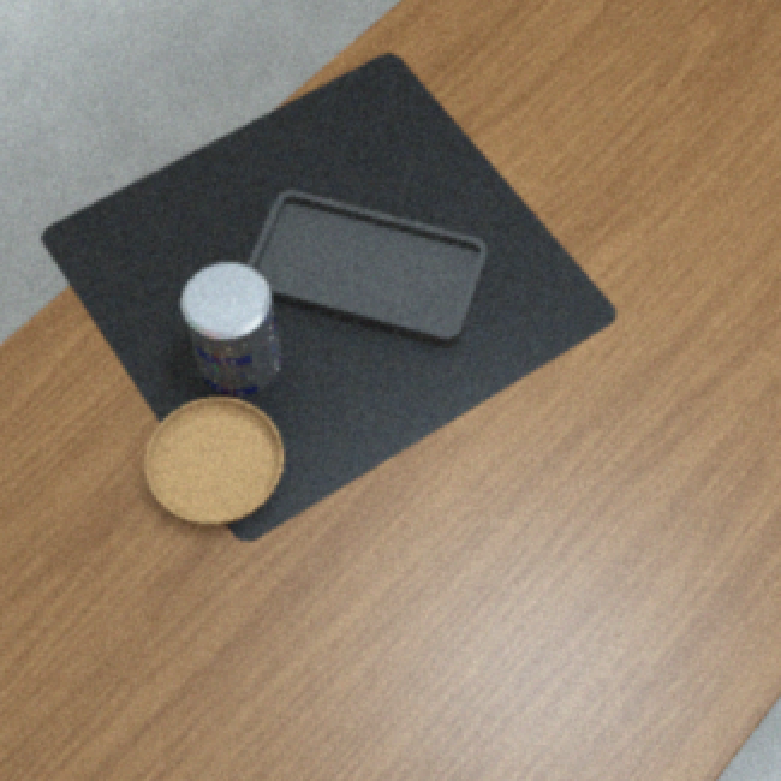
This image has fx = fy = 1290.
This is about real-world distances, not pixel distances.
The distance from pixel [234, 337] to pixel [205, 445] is 11.8 cm.
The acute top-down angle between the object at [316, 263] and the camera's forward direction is 71°.
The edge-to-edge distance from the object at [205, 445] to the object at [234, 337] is 1.0 cm.
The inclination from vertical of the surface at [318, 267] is 90°.
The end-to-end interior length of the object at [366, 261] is 19.5 cm.
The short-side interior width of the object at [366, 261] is 10.0 cm.
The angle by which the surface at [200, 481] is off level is 0°.
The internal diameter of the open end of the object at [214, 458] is 11.4 cm.
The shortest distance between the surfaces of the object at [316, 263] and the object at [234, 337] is 3.1 cm.
